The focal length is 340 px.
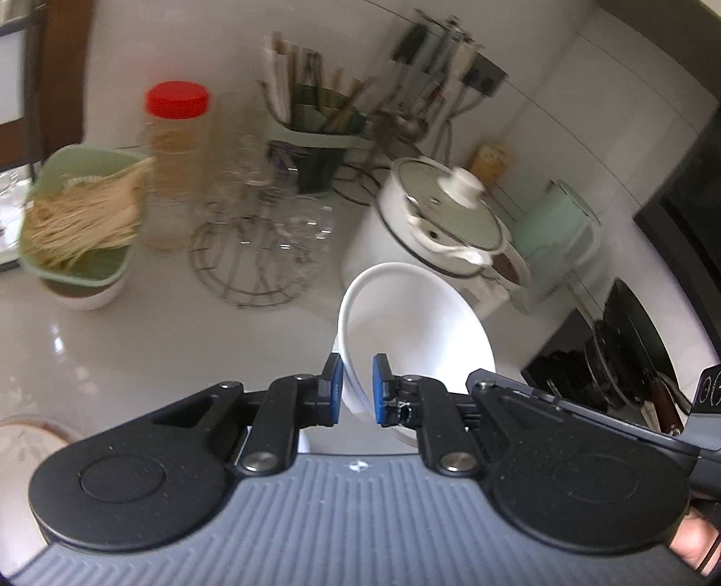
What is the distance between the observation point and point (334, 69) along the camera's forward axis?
1.607 feet

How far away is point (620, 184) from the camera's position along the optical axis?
73.1 centimetres

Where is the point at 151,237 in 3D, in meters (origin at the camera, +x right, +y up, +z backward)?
(-0.258, 0.057, -0.360)

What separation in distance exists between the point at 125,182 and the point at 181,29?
260 mm

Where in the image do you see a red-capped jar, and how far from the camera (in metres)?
(176, 167), 0.343 metres

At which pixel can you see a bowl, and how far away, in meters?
[419,325], 0.222 meters

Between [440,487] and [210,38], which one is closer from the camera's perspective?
[440,487]

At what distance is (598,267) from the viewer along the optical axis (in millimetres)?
833

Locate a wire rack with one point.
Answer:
(257, 257)

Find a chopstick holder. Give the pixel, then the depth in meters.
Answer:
[316,117], 0.464 meters

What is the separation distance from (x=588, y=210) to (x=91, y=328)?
0.93 meters

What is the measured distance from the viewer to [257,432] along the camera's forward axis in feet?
0.23

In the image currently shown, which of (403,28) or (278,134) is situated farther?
(403,28)

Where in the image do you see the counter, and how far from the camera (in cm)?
[135,352], 29.3 cm

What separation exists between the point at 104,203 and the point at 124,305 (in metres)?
0.14

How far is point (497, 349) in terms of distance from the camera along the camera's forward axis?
1.843 ft

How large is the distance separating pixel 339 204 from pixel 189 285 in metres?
0.33

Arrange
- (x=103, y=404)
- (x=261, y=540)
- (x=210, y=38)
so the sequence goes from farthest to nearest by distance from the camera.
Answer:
(x=210, y=38) > (x=103, y=404) > (x=261, y=540)

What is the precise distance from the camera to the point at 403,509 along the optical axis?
4.8 centimetres

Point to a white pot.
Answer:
(451,226)

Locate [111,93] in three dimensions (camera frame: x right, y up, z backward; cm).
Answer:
(-33.2, 25.4, -30.4)

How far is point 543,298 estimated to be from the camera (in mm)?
661

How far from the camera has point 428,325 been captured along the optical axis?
0.22m
